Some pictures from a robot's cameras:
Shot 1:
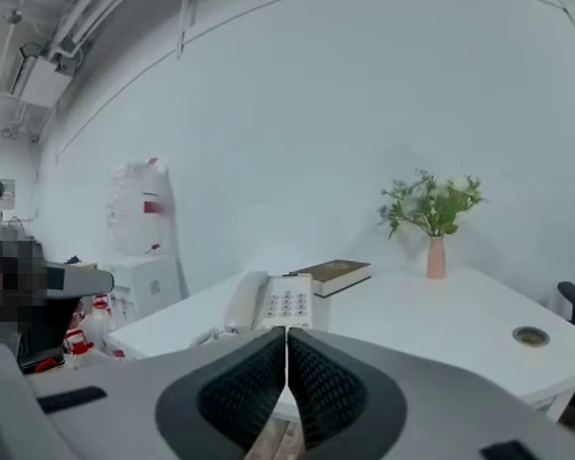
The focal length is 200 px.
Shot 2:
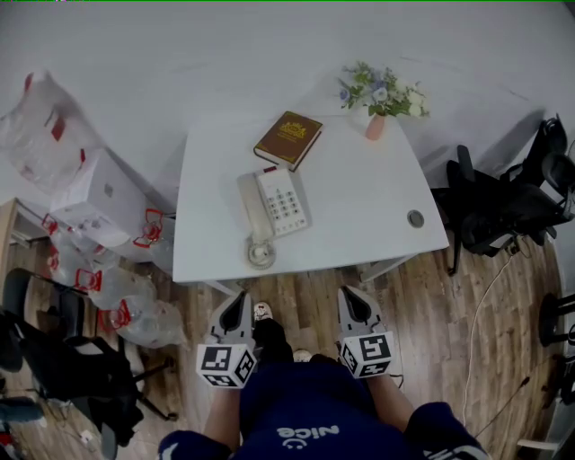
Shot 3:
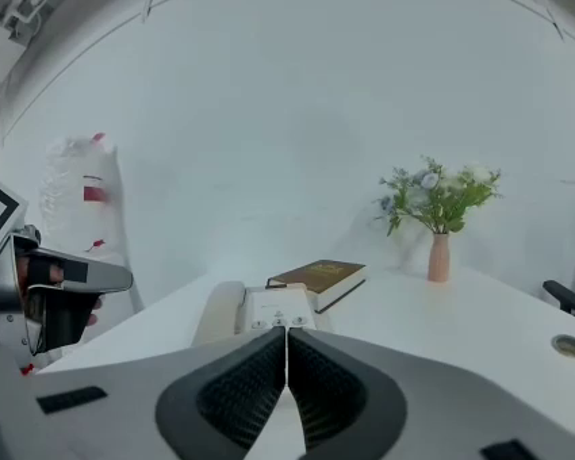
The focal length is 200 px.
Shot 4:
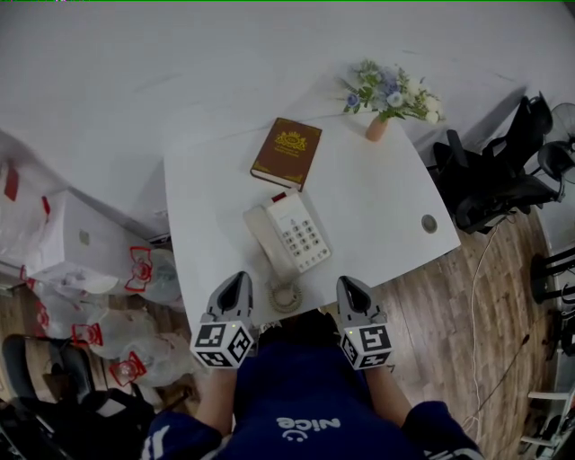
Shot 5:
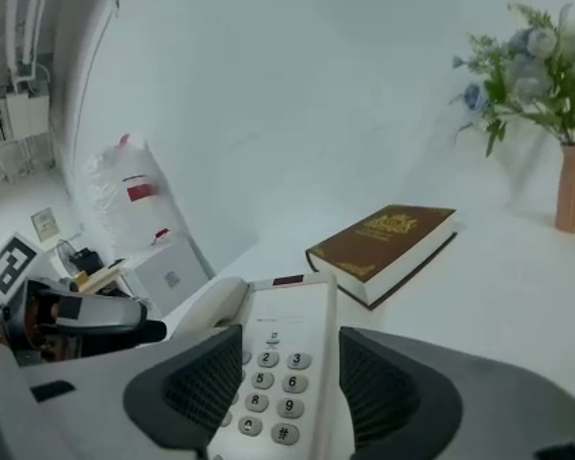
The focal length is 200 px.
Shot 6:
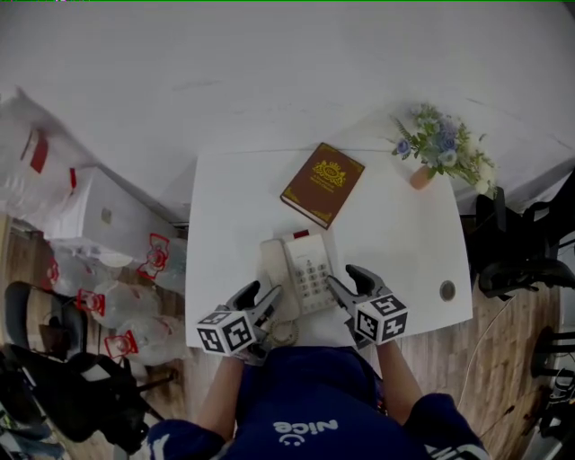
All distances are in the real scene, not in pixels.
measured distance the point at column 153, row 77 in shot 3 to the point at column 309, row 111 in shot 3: 71.7 cm
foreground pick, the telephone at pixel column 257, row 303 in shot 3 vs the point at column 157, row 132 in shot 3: the telephone at pixel column 257, row 303 in shot 3
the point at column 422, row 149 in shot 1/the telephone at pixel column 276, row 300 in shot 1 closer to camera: the telephone at pixel column 276, row 300 in shot 1
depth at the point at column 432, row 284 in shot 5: 22.9 cm
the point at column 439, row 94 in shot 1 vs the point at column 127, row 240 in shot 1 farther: the point at column 127, row 240 in shot 1
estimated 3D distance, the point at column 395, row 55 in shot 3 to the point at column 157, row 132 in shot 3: 93.6 cm
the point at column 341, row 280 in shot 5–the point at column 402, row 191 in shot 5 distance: 25.5 cm
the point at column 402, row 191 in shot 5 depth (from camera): 39.6 cm
